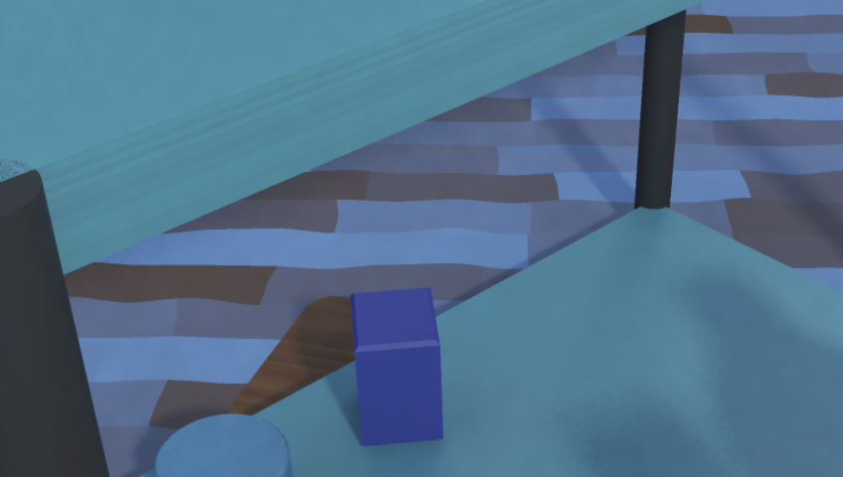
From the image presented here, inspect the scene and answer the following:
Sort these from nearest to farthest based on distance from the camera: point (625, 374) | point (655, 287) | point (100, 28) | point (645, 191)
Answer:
1. point (100, 28)
2. point (625, 374)
3. point (655, 287)
4. point (645, 191)

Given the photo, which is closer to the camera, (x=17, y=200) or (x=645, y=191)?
(x=17, y=200)

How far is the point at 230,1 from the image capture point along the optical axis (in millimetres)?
198

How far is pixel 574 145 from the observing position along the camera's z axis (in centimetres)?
64.3

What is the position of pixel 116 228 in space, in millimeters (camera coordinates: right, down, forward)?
(-40, -1, 166)

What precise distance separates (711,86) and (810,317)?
23.5 centimetres

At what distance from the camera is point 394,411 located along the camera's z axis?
42.7 centimetres

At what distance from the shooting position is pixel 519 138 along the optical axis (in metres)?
0.652

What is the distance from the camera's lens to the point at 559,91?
0.695 metres

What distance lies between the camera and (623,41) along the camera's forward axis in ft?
2.455

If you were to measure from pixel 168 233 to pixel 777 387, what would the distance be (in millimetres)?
284

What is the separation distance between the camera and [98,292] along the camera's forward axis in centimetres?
54.8

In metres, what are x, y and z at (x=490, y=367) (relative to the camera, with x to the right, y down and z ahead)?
(0.026, 0.048, 0.469)

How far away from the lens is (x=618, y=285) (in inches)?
20.10

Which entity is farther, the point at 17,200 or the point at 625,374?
the point at 625,374

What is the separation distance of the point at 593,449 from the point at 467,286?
129mm

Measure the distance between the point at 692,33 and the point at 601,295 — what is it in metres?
0.302

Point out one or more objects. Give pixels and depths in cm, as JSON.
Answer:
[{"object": "block", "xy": [397, 366], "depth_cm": 41.6}]
